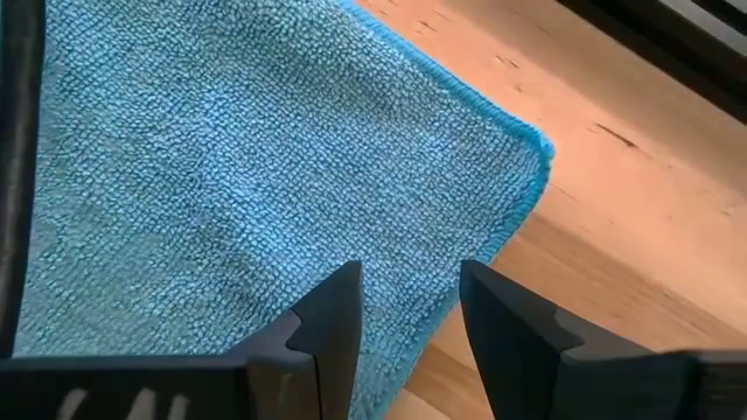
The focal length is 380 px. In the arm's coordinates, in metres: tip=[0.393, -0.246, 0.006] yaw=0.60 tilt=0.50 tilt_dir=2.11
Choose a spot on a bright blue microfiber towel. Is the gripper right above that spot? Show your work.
Bright blue microfiber towel: pixel (269, 149)
Spot straight below the gripper: (415, 276)
Offset right in the picture ≈ -0.042 m
Offset up in the picture ≈ 0.035 m
Picture right, in the arm's axes = (cos(yaw), sin(yaw)) = (cos(0.60), sin(0.60)) = (0.825, 0.565)
Picture up, in the arm's axes = (-sin(yaw), cos(yaw)) = (-0.565, 0.825)
Move = offset right × picture right + offset up × picture up = -0.042 × (0.825, 0.565) + 0.035 × (-0.565, 0.825) = (-0.054, 0.005) m
New position = tip + move = (0.393, -0.246) + (-0.054, 0.005) = (0.339, -0.241) m
Distance to move = √((-0.054)² + 0.005²) = 0.054 m
Lined up (within 0.02 m)? 0.054 ≥ 0.02, so no
